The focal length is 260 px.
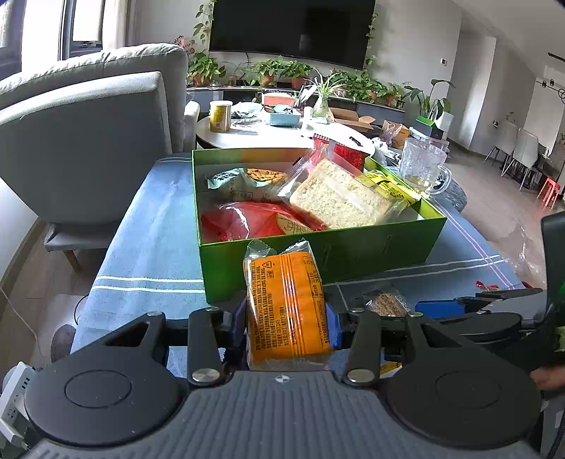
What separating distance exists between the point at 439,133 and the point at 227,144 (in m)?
2.578

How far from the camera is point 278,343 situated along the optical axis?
0.379 feet

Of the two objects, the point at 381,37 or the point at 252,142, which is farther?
the point at 381,37

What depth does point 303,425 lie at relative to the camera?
0.144 ft

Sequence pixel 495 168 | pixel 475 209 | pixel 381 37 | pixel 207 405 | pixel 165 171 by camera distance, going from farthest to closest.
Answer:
pixel 495 168 → pixel 381 37 → pixel 475 209 → pixel 165 171 → pixel 207 405

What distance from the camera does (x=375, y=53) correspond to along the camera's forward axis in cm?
226.9

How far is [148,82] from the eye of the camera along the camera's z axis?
1.292 feet

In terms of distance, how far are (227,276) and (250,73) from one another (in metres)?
2.483

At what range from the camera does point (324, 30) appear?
6.570ft

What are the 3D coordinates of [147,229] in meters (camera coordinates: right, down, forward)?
(-0.166, -0.009, 0.297)

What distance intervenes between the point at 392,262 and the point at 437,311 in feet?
0.299

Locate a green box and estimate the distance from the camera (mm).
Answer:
(353,247), 243 mm

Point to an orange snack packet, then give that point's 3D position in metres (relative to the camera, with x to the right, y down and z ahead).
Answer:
(288, 307), at (0.003, 0.035, 0.127)

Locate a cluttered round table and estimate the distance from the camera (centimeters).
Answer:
(268, 132), 98.1 centimeters

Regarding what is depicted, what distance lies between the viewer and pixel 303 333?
0.385ft

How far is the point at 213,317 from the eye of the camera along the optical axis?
100mm

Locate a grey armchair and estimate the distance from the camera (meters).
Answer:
[88,141], 0.438 meters

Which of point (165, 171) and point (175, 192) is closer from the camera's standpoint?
point (175, 192)

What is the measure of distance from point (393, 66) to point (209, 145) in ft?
8.946

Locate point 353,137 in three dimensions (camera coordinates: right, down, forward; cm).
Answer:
(32.3, -45.1, 111.5)

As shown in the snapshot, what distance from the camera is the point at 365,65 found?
2.350 m
